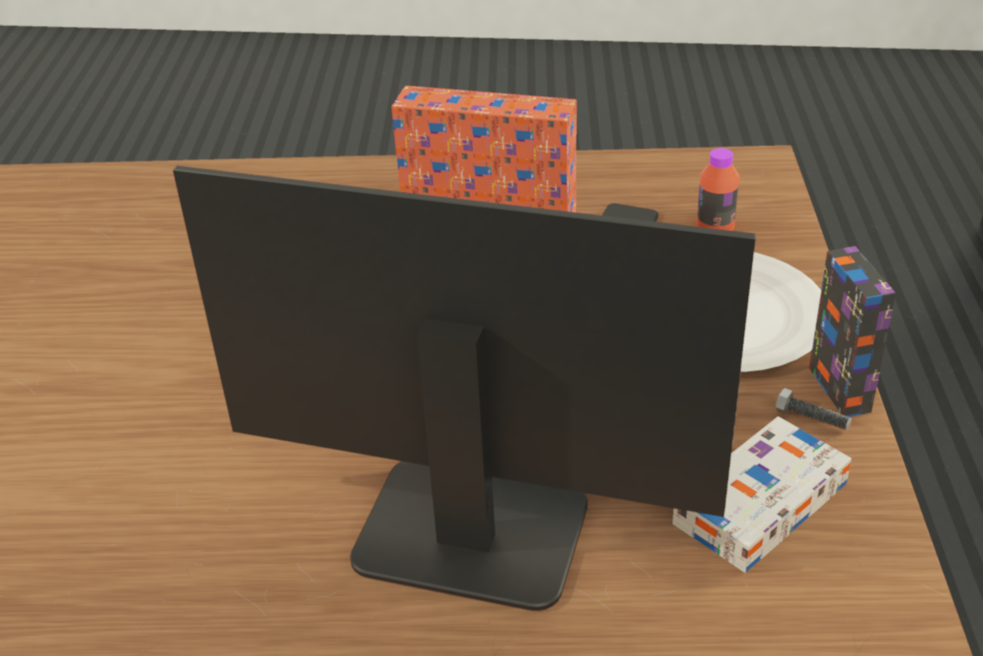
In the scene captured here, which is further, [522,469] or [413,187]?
[413,187]

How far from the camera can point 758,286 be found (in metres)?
1.578

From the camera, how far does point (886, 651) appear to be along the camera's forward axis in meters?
1.126

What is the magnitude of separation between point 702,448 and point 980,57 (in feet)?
9.715

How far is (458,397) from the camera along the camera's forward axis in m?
1.109

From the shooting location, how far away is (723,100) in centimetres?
346.9

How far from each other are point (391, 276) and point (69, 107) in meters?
2.833

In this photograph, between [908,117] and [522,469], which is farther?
[908,117]

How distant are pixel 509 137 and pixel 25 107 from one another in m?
2.666

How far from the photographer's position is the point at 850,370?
4.400 ft

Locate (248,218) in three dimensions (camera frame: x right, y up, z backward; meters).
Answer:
(-0.217, 0.098, -1.084)

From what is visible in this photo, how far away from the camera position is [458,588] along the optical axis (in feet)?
3.913

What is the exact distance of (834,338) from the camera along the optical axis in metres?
1.367

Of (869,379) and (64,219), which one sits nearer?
(869,379)

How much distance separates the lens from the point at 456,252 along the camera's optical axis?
1.042 meters

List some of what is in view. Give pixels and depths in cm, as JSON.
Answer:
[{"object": "box", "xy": [851, 330], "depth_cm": 132.3}, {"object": "monitor", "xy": [474, 363], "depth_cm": 107.8}]

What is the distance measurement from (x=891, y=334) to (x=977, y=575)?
0.667 meters

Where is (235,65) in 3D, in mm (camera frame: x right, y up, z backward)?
(-796, 815, -3776)
